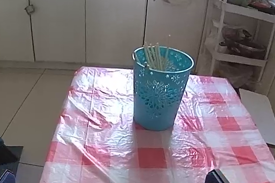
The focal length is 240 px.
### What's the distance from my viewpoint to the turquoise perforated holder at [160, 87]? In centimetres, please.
about 44.8 cm

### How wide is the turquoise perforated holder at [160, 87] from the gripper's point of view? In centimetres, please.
about 11.1 cm

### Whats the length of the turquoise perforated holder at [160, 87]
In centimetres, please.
about 19.5 cm

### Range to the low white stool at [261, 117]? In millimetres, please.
about 825 mm

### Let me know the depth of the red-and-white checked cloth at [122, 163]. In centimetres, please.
about 44.1 cm

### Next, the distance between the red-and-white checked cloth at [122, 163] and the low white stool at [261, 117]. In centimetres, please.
about 72.1 cm

